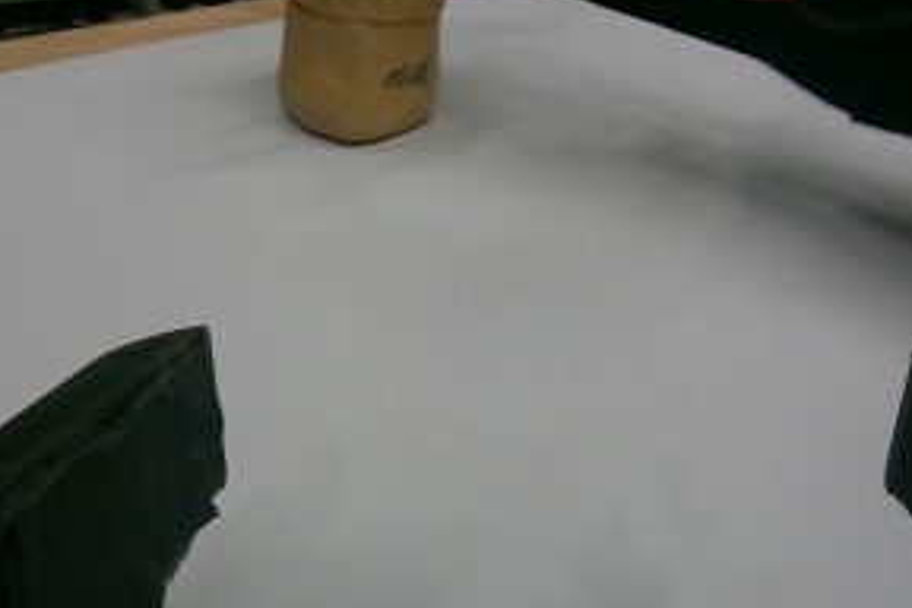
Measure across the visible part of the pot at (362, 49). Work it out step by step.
Real size ≈ 7.6 cm
Opposite edges: (284, 40), (439, 53)
Size in the image = √((439 - 284)² + (53 - 40)²) = 156 px
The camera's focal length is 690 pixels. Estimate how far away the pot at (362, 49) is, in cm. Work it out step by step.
Distance = focal length · real size / size in the image = 690 · 7.6 / 156 = 33.6 cm
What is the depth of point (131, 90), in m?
0.36
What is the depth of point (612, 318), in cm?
26.8
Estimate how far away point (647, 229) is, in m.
0.33
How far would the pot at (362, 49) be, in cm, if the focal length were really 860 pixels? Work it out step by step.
Distance = focal length · real size / size in the image = 860 · 7.6 / 156 = 41.9 cm
